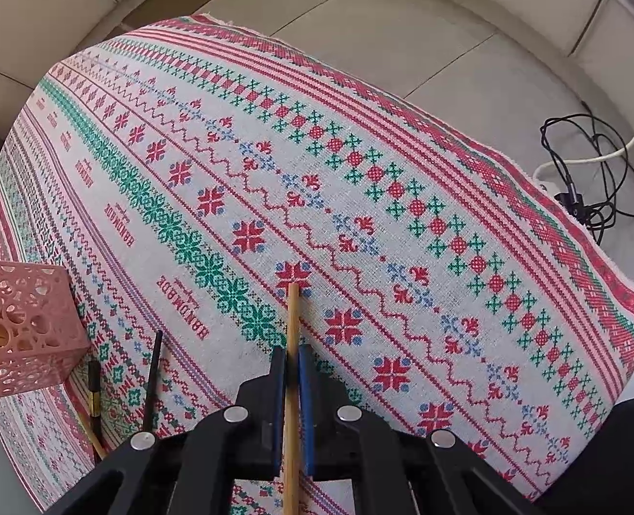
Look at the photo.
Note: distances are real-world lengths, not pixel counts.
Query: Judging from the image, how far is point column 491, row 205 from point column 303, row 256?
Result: Roughly 8.4 centimeters in a straight line.
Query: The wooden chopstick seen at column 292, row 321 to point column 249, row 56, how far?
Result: Estimated: 15.4 centimeters.
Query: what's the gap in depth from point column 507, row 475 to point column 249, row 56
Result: Around 5.6 centimeters deeper.
